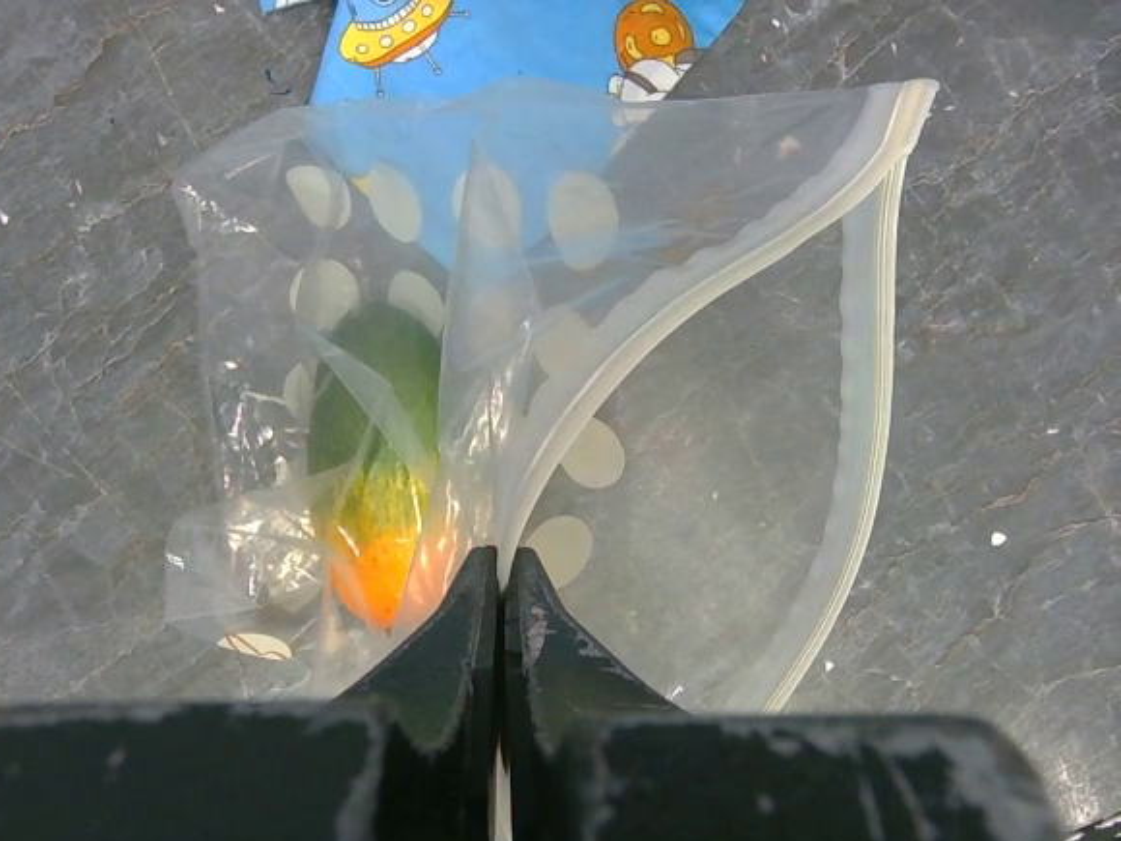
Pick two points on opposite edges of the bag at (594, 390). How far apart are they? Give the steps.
Real size ≈ 29.8 cm
Opposite edges: (207, 381), (889, 397)
Size in the image = √((889 - 207)² + (397 - 381)²) = 682 px
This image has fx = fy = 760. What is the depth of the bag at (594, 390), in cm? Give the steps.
Distance = focal length × real size / size in the image = 760 × 29.8 / 682 = 33.2 cm
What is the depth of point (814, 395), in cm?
33.4
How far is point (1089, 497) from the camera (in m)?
0.346
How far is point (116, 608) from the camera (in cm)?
32.1
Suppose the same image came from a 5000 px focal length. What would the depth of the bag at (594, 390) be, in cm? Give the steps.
Distance = focal length × real size / size in the image = 5000 × 29.8 / 682 = 218.5 cm
